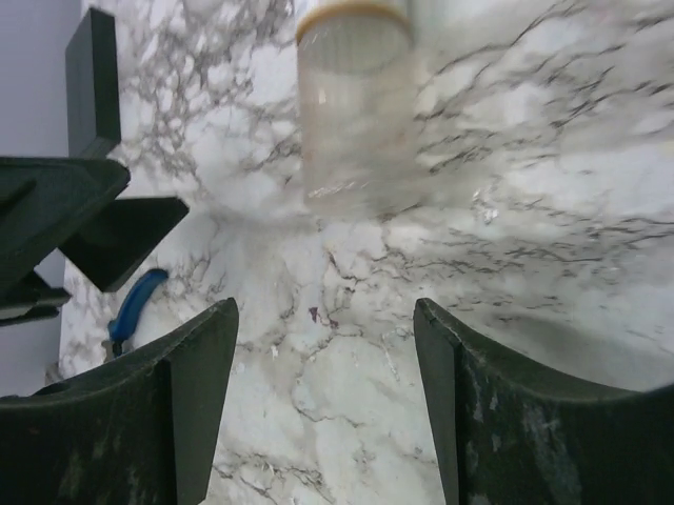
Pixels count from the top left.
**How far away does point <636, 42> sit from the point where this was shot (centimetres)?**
The depth is 14.1 centimetres.

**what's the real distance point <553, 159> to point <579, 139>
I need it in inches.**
I get 0.4 inches.

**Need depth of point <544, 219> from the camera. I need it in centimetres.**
I'd say 15.9 centimetres.

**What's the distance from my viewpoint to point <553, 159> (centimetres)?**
That's 15.8 centimetres.

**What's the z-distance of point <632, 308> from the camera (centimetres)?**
Somewhere near 14.0 centimetres.

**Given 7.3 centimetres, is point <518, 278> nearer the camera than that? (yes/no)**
no

